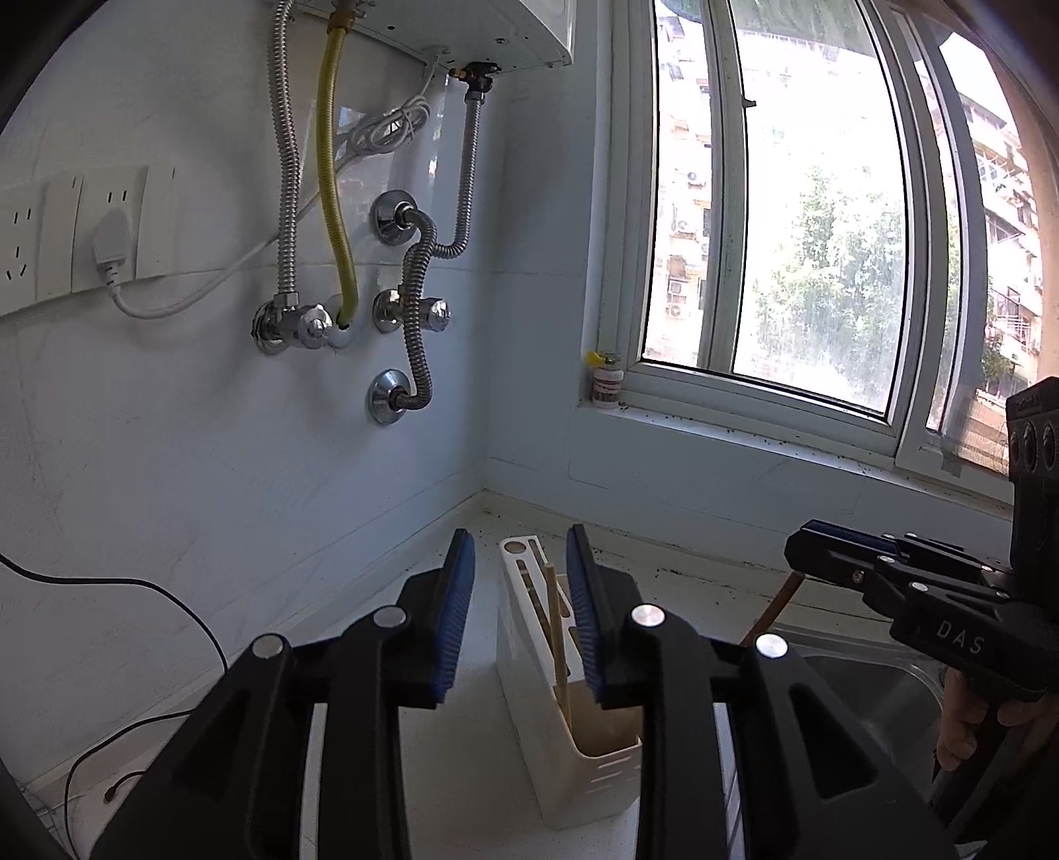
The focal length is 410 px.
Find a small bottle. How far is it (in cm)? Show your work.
Pixel: (608, 374)
Edges: (604, 352), (611, 408)
Span in pixels = √((611 - 604)² + (408 - 352)²) = 56 px
Actual span ≈ 8.4 cm
Distance = focal length · actual span / span in pixels = 410 · 8.4 / 56 = 61.5 cm
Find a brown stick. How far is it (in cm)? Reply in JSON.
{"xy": [795, 577], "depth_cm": 15.2}
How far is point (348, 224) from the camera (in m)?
0.33
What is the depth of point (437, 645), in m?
0.08
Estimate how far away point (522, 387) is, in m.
0.62
